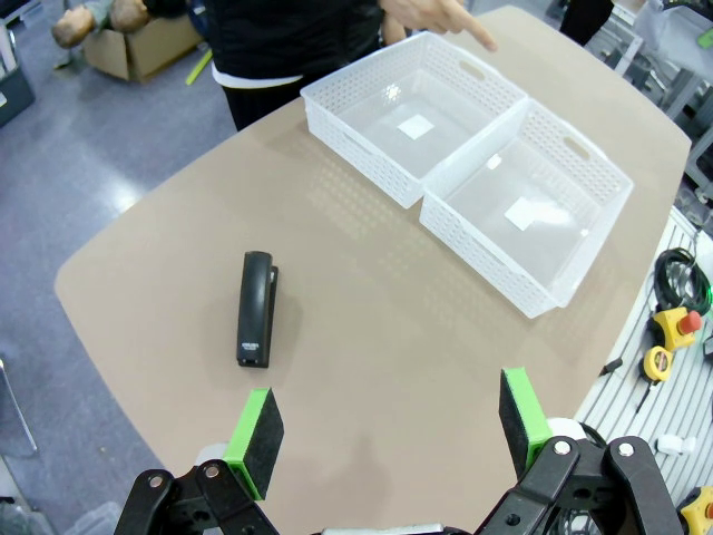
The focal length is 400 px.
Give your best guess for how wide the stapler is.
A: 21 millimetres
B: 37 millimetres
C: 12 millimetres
B
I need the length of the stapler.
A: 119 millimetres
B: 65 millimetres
A
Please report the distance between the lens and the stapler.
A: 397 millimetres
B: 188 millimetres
A
